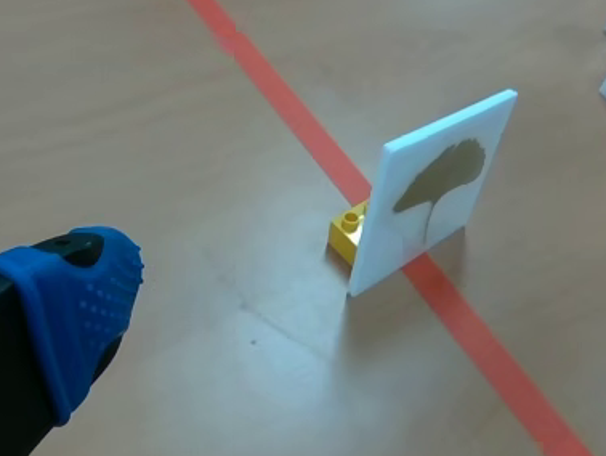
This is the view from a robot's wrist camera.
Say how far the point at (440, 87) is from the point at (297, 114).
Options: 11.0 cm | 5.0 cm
11.0 cm
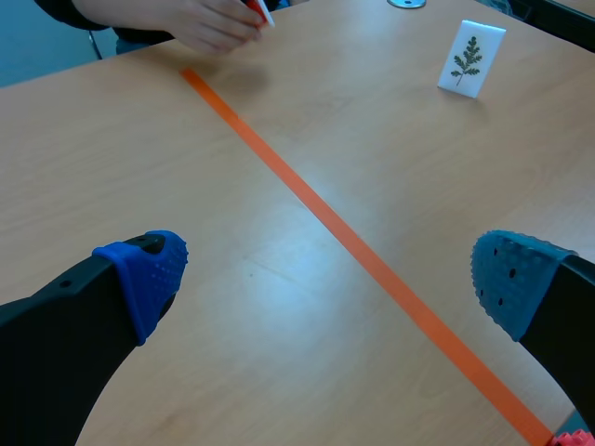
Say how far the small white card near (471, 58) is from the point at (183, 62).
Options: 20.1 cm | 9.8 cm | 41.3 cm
41.3 cm
